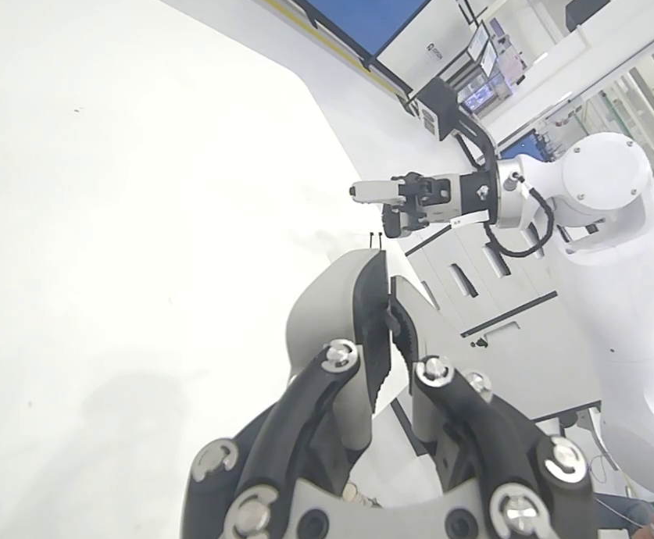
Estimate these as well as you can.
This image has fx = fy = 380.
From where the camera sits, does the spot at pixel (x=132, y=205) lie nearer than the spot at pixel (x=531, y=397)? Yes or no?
yes
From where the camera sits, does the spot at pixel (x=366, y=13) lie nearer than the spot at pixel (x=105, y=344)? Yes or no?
no
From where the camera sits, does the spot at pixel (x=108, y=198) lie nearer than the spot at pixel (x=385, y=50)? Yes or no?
yes
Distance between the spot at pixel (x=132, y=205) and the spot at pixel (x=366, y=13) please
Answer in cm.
296.2 centimetres
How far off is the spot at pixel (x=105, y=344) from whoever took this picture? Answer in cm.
25.3 centimetres
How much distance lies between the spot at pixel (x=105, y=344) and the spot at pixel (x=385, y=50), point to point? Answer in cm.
344.4 centimetres
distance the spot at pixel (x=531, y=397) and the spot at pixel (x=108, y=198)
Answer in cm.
113.4 centimetres
